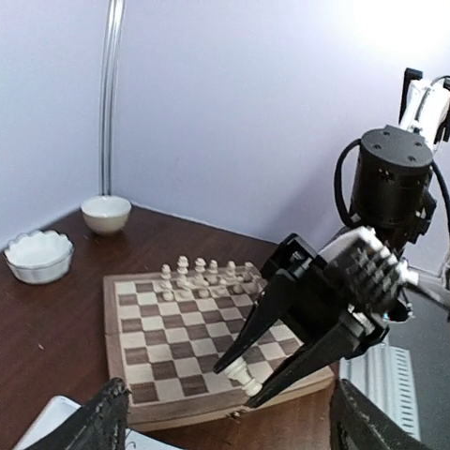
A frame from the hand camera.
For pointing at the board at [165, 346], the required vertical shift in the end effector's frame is down.
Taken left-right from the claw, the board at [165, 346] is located 8.7 centimeters to the left.
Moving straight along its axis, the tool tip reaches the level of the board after 24.0 centimeters.
